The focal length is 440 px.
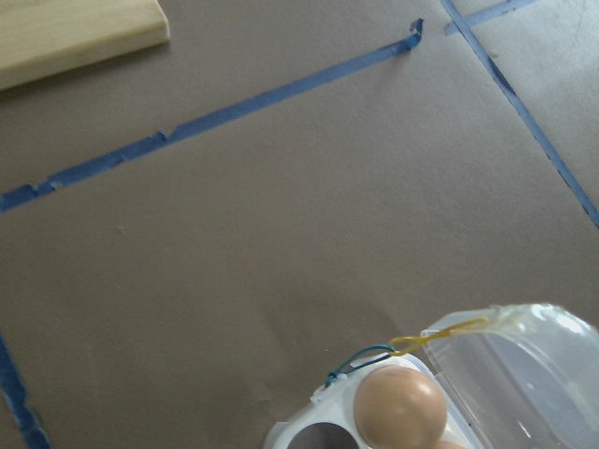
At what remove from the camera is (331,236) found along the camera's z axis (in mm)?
285

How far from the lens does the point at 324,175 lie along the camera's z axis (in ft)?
0.97

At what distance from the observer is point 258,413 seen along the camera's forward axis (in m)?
0.24

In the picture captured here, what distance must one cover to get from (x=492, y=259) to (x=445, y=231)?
0.130 feet

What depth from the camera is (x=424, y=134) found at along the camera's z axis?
1.075 ft

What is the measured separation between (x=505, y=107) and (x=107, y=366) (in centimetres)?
34.4

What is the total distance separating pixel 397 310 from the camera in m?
0.28

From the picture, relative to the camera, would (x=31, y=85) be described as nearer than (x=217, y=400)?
No

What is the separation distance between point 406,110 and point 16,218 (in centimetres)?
26.8

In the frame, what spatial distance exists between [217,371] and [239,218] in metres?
0.09

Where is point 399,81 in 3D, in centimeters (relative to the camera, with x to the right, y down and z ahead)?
(7.7, -11.2, 33.7)

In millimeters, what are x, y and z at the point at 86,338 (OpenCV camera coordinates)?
(-114, 60, 233)

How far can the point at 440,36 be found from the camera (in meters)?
0.36

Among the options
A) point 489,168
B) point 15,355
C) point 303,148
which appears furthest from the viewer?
point 489,168

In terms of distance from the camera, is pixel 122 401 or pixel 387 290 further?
pixel 387 290

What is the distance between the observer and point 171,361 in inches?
9.44

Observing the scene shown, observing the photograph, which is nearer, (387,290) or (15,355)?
(15,355)

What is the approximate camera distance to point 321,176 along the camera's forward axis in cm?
29.6

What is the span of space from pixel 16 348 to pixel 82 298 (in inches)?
1.53

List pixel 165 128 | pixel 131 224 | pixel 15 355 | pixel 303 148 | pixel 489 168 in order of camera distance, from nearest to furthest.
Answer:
pixel 15 355
pixel 131 224
pixel 165 128
pixel 303 148
pixel 489 168

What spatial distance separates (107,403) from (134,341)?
3.3 centimetres

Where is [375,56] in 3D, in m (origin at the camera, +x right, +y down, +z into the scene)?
(0.059, -0.133, 0.339)

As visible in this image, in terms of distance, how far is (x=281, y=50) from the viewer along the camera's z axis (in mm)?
319
